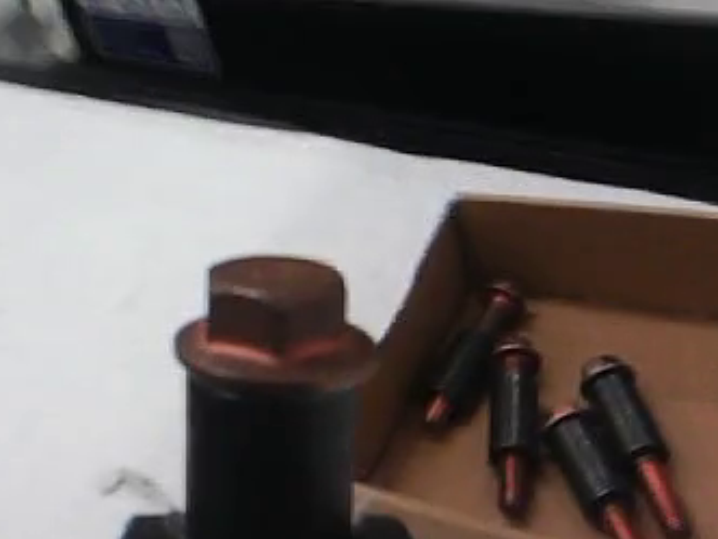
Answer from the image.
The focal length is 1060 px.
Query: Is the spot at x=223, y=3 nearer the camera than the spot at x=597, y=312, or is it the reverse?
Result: spot at x=597, y=312
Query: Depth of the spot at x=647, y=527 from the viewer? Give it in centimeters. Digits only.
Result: 35.6
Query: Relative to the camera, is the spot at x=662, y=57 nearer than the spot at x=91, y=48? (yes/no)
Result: Yes
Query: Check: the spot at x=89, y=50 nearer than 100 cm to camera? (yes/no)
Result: Yes
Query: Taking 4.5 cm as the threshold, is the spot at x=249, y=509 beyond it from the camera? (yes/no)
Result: Yes
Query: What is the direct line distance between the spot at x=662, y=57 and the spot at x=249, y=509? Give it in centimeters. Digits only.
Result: 42.6
